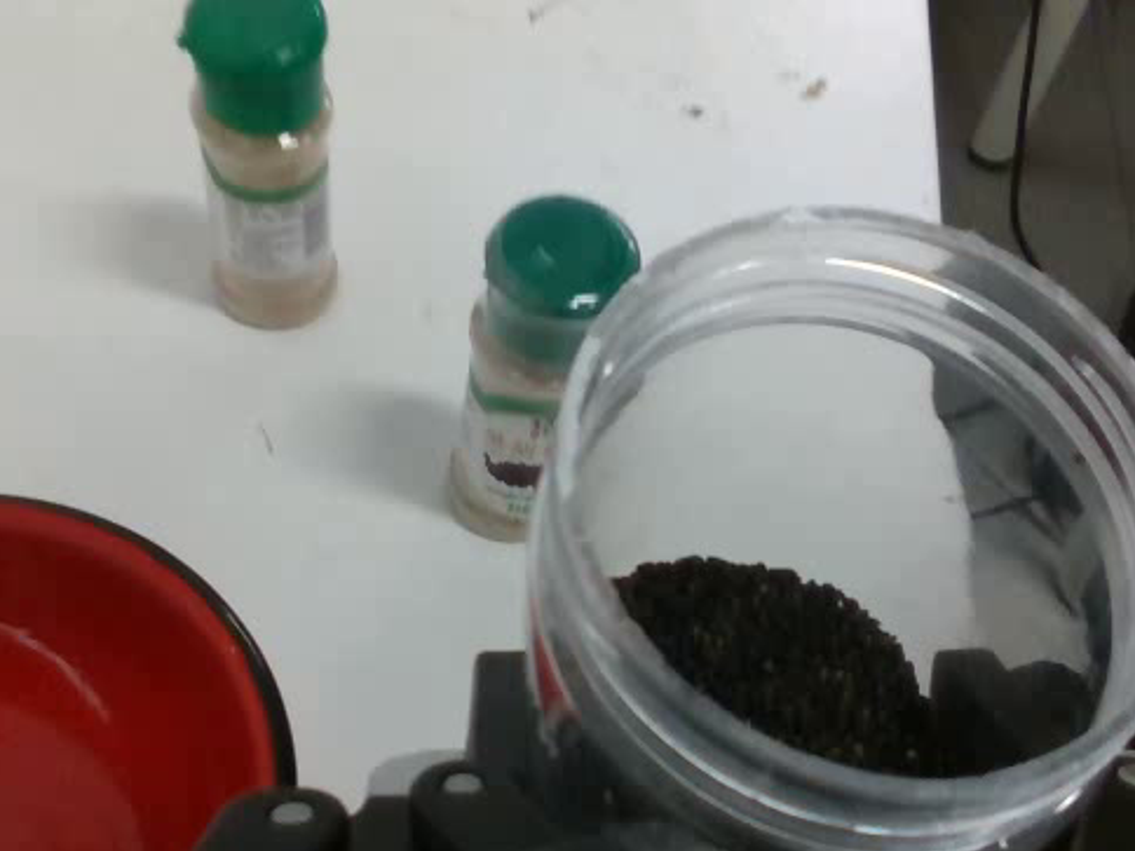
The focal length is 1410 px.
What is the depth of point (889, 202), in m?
0.493
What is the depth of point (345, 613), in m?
0.396
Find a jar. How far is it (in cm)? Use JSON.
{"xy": [561, 254], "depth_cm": 33.0}
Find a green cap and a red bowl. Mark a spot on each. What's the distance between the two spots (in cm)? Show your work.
Green cap: pixel (254, 45), depth ~ 35.4 cm
Red bowl: pixel (15, 706), depth ~ 35.6 cm
Difference in the image plane ~ 17.5 cm
Depth difference = 35.6 - 35.4 = 0.2 cm
Total distance = sqrt(difference in the image plane**2 + depth difference**2) = sqrt(17.5**2 + 0.2**2) = 17.5 cm
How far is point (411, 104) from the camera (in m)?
0.494
